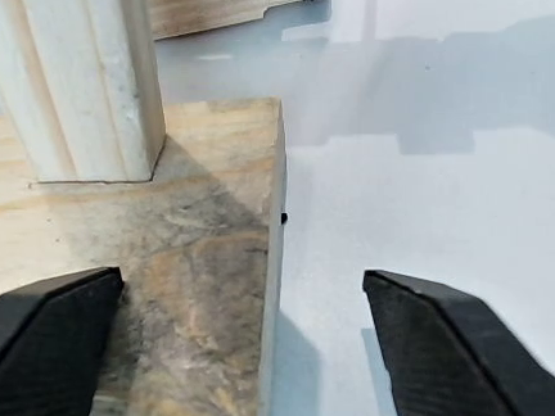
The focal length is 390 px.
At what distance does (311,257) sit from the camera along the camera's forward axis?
127mm

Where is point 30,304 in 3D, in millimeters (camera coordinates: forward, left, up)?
(62, 43, -17)

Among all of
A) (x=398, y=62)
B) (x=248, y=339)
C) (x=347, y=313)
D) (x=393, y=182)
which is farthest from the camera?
(x=398, y=62)

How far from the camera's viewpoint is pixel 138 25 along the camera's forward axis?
11.2 centimetres

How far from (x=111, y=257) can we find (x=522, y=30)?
0.212m

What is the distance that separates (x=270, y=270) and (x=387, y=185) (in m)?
0.063

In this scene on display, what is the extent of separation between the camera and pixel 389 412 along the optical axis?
9.2cm

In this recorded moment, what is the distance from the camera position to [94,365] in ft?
0.239

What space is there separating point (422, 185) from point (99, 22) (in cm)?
11.2

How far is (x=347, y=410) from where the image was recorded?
94mm

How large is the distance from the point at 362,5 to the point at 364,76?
6.5 centimetres

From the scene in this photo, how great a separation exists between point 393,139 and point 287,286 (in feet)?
0.256

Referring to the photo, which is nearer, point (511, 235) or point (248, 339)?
point (248, 339)

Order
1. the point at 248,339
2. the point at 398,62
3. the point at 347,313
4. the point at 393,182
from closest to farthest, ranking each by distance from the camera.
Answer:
the point at 248,339
the point at 347,313
the point at 393,182
the point at 398,62

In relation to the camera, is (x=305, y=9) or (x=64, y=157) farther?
(x=305, y=9)

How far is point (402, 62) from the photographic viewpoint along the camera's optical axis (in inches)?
7.81

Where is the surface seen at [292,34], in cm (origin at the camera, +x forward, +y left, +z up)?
(22.6, -0.7, 9.3)

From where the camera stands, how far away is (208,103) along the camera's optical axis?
0.482ft

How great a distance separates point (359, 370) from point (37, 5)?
0.127 meters

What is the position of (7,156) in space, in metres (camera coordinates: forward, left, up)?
(0.139, 0.100, 0.019)

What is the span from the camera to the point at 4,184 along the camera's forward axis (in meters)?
0.129

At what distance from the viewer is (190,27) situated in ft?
0.771
